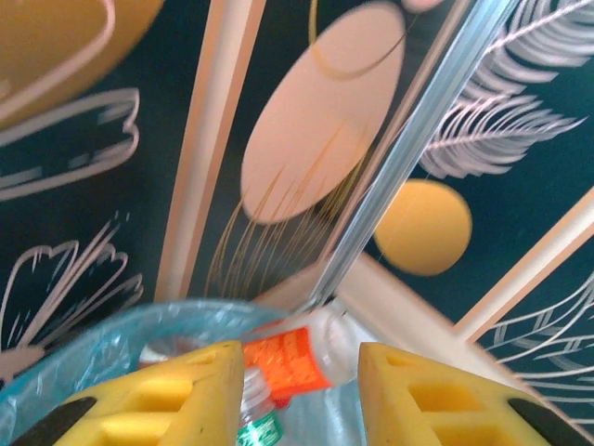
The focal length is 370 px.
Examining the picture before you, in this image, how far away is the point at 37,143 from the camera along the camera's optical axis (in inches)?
7.05

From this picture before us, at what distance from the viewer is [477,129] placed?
548 mm

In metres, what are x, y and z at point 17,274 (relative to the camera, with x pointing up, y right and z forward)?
(-0.030, -0.167, 0.218)

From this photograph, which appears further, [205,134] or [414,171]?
[414,171]

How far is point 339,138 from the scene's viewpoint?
432 millimetres

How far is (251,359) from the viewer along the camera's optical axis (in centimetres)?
27.7

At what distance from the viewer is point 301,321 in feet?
0.895

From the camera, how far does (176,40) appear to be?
7.86 inches

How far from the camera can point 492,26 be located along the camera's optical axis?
48.9cm

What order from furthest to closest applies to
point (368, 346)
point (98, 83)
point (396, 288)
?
point (396, 288), point (98, 83), point (368, 346)

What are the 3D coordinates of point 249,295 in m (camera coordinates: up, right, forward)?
(-0.101, -0.067, 0.532)

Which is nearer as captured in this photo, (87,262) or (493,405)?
(493,405)

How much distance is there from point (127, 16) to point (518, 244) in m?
0.588

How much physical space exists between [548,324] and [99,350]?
619 millimetres

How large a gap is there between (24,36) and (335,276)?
2.237 feet

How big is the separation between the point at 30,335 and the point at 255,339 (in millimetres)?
160

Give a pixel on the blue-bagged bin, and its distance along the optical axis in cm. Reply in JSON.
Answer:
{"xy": [93, 347], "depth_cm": 25.0}

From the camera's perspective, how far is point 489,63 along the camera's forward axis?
514mm
